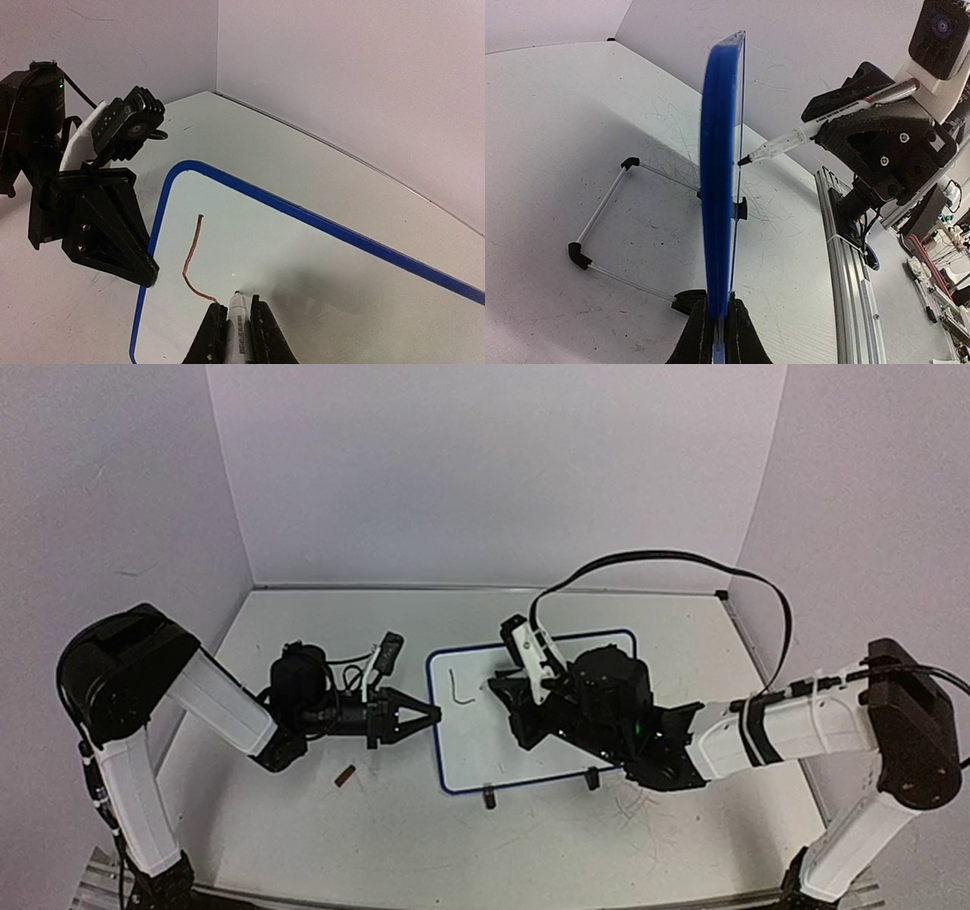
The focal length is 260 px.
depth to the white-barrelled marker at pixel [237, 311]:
9 cm
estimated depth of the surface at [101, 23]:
45 cm
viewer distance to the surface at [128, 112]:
15 cm
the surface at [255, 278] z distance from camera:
13 cm
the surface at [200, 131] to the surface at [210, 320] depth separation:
50 cm
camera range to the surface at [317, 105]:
59 cm
